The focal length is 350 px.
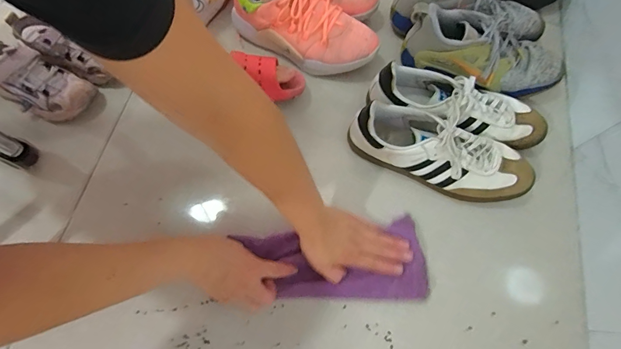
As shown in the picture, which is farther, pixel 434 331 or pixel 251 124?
pixel 434 331

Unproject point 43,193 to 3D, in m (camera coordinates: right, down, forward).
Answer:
(-0.443, 0.032, 0.577)

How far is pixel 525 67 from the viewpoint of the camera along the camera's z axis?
637 millimetres

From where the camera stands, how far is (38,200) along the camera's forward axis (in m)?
0.573

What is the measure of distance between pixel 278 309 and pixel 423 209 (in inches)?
11.46

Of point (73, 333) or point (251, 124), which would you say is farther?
point (73, 333)

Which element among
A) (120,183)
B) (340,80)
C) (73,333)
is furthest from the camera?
(340,80)

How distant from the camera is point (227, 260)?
0.456 metres

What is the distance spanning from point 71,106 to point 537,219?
821 mm

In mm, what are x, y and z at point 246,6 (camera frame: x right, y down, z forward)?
(-116, -308, 635)

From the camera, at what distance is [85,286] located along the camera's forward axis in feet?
1.052

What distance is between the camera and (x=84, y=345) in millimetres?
497

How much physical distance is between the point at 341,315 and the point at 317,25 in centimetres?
50.8

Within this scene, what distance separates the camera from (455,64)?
0.626m

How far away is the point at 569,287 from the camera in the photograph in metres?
0.530

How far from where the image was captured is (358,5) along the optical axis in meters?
0.700

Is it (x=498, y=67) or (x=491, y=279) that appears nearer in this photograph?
(x=491, y=279)

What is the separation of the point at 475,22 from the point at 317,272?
1.695 feet

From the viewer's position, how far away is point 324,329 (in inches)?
19.87

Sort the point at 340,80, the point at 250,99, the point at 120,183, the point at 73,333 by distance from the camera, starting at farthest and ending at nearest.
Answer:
the point at 340,80 > the point at 120,183 > the point at 73,333 > the point at 250,99

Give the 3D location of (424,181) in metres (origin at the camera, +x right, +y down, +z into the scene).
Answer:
(0.192, 0.012, 0.587)

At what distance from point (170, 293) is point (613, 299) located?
2.066ft

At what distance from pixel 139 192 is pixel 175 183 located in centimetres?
5.8
